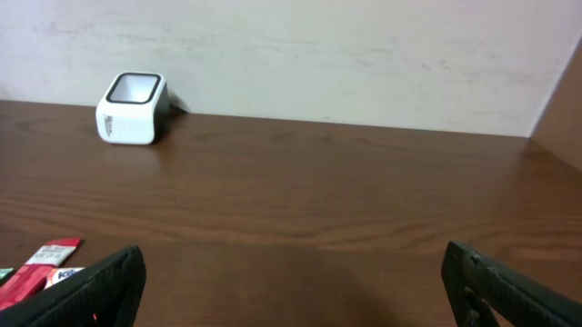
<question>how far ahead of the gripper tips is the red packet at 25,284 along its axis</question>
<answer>Looks like 0.108m.</answer>
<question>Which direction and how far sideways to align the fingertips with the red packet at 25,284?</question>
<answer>Roughly 0.223m to the left.</answer>
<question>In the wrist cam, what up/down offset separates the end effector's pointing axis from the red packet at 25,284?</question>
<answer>Approximately 0.126m down.</answer>
